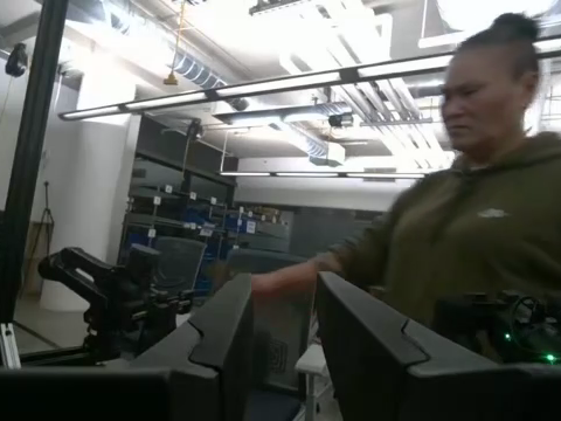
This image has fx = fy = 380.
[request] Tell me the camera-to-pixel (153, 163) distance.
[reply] Approximately 5.08 m
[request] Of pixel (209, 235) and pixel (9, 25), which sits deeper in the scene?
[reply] Pixel (209, 235)
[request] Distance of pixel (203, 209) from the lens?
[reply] Approximately 5.33 m
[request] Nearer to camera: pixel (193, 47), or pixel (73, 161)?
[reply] Pixel (193, 47)
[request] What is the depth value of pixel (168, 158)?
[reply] Approximately 5.18 m
